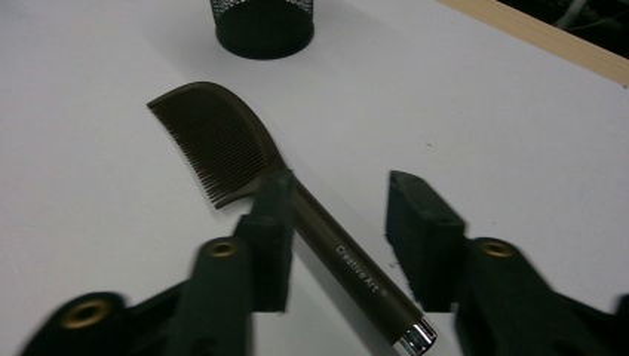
<question>Would you say the spot at pixel (487, 238) sits under 20 cm away from the camera? (Y/N)</question>
<answer>Y</answer>
<question>Would you say the spot at pixel (119, 233) sits under 7.3 cm away from the camera? (Y/N)</question>
<answer>N</answer>
<question>Would you say the spot at pixel (401, 236) sits under 4 cm away from the camera? (Y/N)</question>
<answer>N</answer>
